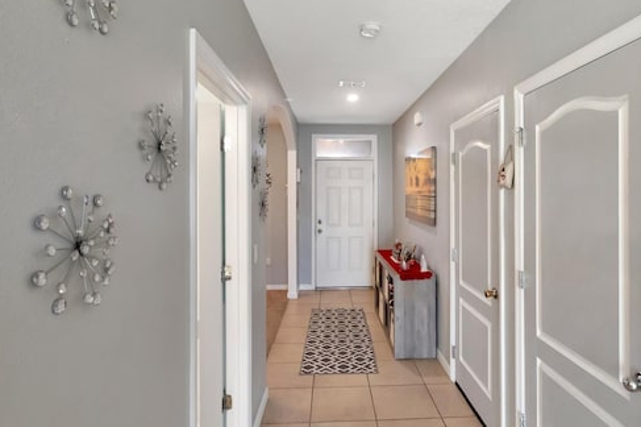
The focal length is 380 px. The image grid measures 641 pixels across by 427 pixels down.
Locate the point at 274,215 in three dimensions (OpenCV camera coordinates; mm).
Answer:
(-711, 22, 6180)

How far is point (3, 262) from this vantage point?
60 cm

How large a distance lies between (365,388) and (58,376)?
103 inches

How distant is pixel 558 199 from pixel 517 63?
2.58ft

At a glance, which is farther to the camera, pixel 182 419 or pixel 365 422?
pixel 365 422

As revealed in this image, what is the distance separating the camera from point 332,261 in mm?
5981

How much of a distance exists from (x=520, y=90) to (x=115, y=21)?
176cm

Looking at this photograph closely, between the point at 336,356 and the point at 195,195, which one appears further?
the point at 336,356

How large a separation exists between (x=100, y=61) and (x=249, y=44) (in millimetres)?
1585

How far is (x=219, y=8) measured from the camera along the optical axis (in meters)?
1.64

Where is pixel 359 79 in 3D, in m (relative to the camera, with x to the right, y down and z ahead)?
(0.37, -1.24, 3.46)

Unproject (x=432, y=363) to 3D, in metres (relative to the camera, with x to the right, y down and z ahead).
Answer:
(1.02, 1.34, 3.40)

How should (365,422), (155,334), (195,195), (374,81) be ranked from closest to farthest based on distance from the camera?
(155,334)
(195,195)
(365,422)
(374,81)

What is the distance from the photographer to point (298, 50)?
278 cm

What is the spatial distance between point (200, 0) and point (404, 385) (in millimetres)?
2884

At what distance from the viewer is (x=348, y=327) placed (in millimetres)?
4301

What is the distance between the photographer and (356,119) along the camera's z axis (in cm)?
539

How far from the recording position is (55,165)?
0.69 m

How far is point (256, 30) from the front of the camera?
7.94ft

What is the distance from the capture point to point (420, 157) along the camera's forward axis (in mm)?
3947

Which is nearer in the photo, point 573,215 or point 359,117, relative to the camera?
point 573,215

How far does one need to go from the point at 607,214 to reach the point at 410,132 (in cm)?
343

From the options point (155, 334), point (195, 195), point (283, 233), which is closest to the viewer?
point (155, 334)
